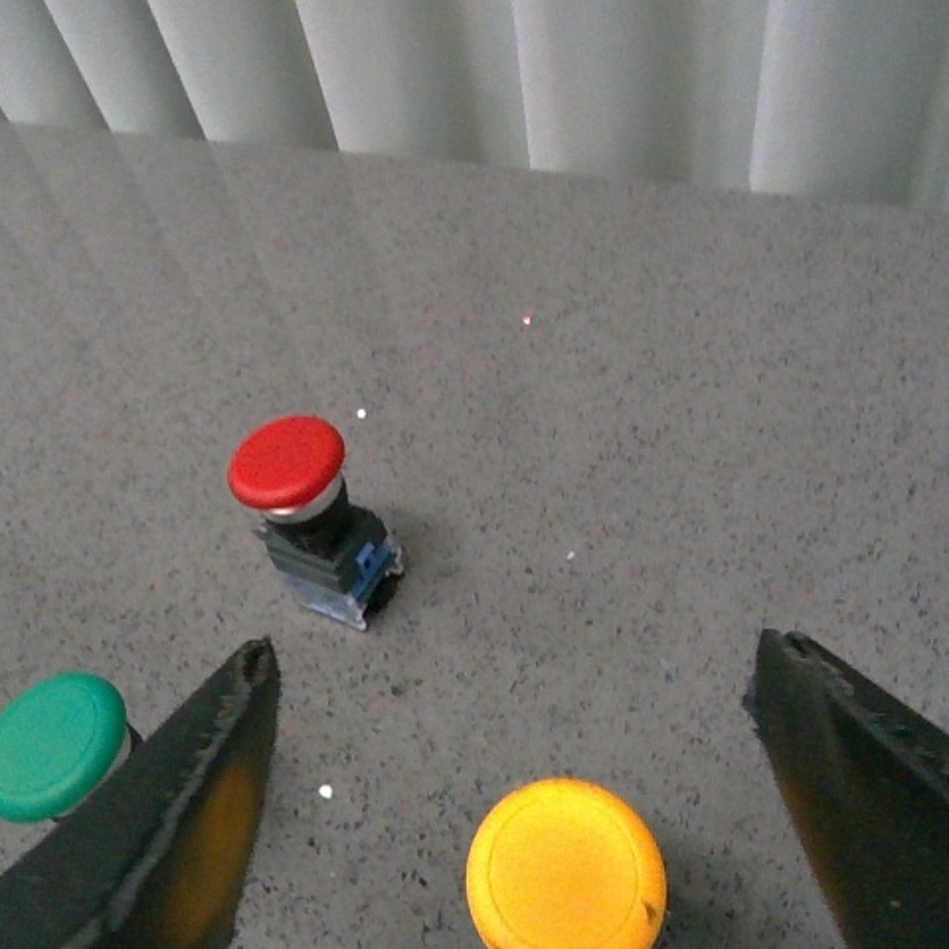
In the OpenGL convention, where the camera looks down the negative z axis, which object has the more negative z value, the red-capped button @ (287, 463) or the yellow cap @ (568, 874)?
the red-capped button
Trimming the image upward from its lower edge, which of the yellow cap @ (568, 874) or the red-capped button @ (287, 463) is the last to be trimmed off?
the red-capped button
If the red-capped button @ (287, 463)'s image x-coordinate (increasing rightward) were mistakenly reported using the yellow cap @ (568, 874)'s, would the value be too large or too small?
too large
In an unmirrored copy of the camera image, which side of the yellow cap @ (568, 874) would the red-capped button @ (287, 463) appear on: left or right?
left
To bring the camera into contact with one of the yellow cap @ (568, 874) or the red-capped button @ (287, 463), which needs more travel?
the red-capped button
